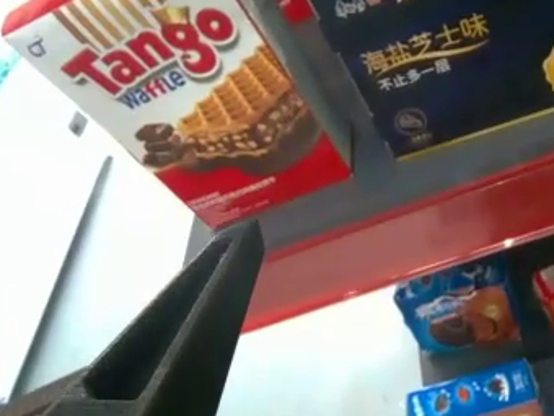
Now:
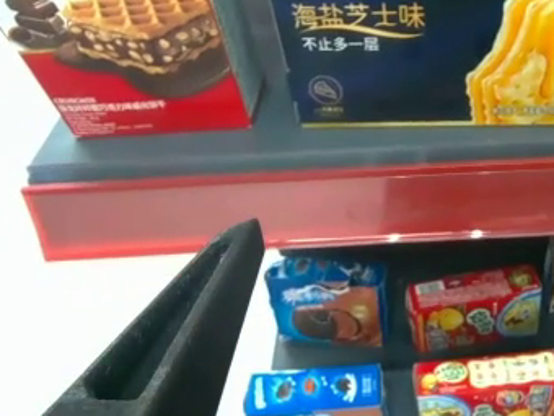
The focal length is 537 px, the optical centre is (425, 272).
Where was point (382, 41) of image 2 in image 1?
[451, 60]
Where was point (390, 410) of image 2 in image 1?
[547, 400]
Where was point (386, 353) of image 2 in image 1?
[527, 344]
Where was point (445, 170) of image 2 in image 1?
[545, 163]
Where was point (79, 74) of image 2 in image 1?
[201, 176]
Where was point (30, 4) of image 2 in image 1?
[152, 131]
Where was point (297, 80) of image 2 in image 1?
[382, 121]
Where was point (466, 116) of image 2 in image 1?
[552, 103]
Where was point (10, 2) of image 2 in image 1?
[138, 135]
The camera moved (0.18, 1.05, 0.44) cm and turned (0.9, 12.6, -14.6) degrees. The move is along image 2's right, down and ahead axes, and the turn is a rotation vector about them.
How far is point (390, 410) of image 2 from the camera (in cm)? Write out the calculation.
Same point in image 1: (547, 400)
Lens distortion: small
Without the rotation = (547, 400) rotated by (-0.9, -12.6, 14.6) degrees = (392, 418)
Parallax in y = 418 − 410 = 8 px, too small to triangulate
Depth by eye ≈ 60.0 cm
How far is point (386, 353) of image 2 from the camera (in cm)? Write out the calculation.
Same point in image 1: (527, 344)
Lens distortion: small
Without the rotation = (527, 344) rotated by (-0.9, -12.6, 14.6) degrees = (387, 360)
Parallax in y = 360 − 353 = 7 px, too small to triangulate
Depth by eye ≈ 65.3 cm
